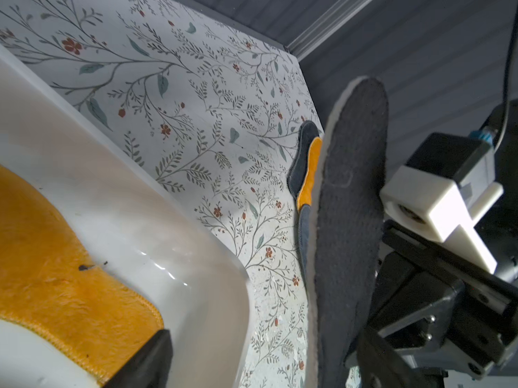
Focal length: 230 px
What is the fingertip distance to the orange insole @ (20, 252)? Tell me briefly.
About 17.4 centimeters from the orange insole @ (20, 252).
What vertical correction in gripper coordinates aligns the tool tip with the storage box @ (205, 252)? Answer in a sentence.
Shift 4.3 centimeters down.
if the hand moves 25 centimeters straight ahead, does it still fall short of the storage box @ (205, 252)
No
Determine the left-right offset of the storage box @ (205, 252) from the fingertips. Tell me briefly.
5.4 centimeters to the left, approximately.
